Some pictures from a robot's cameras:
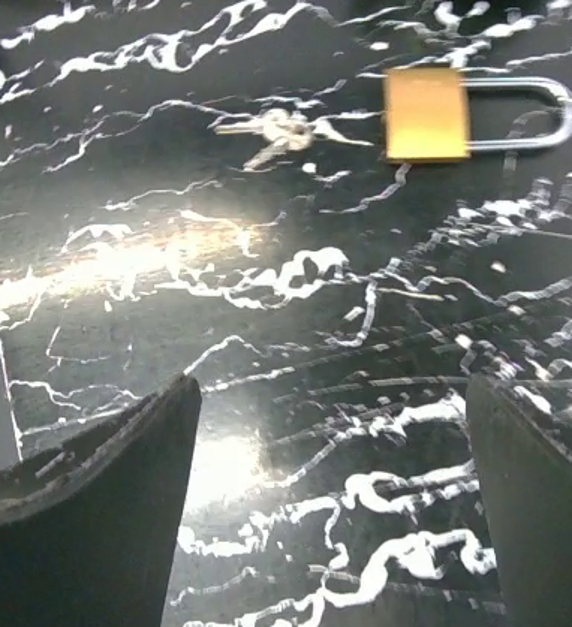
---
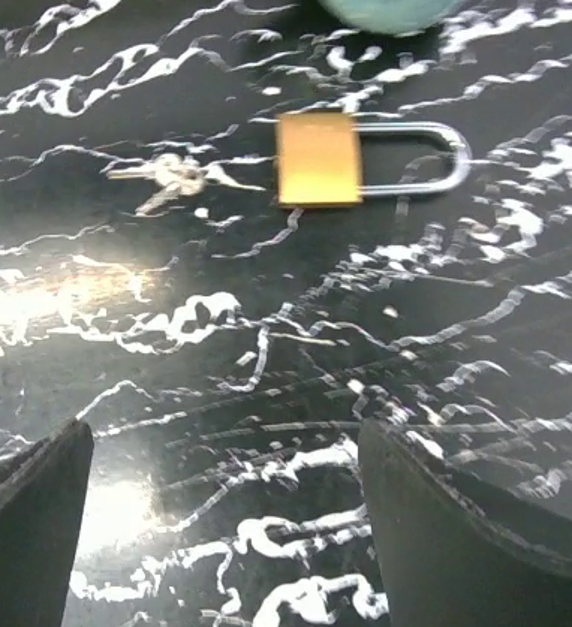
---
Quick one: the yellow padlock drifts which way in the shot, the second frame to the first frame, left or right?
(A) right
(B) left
(A)
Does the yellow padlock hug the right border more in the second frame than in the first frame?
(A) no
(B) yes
(A)
